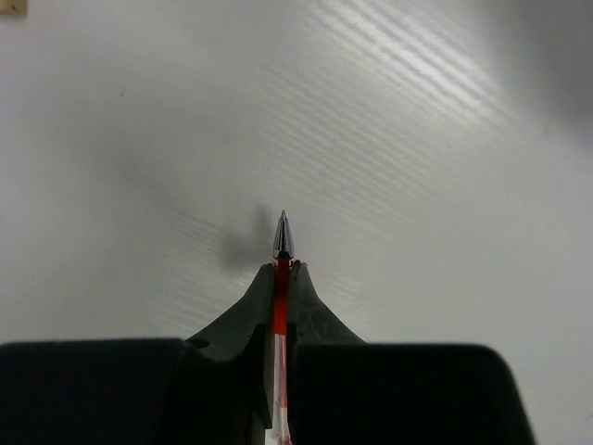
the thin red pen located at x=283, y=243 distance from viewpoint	0.140 metres
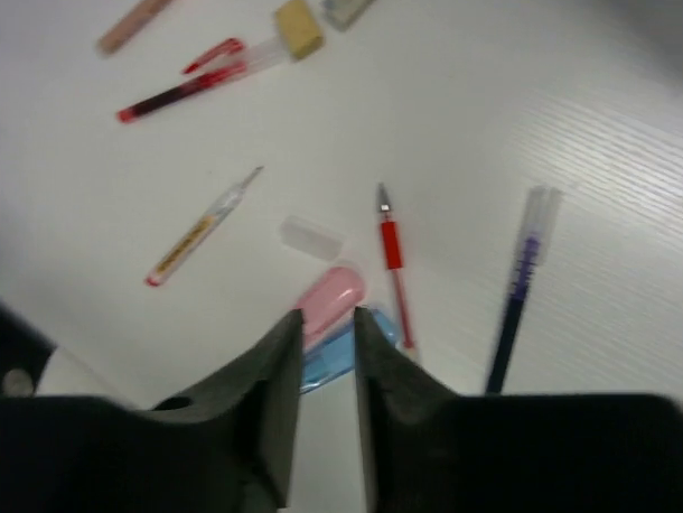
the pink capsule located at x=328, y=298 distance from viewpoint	0.283 metres
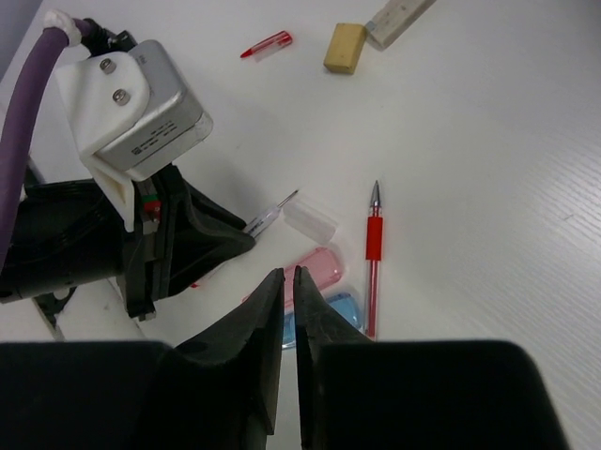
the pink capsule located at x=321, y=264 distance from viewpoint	0.258 metres
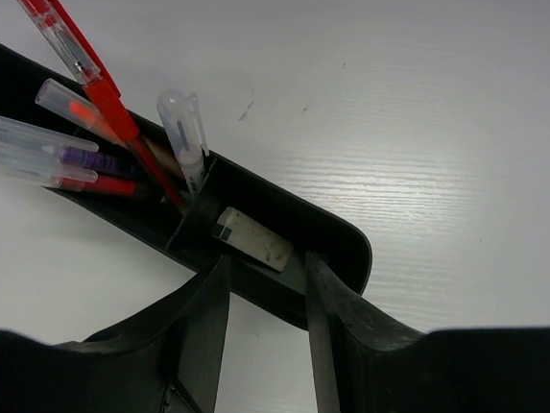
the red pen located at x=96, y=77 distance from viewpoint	0.161 metres
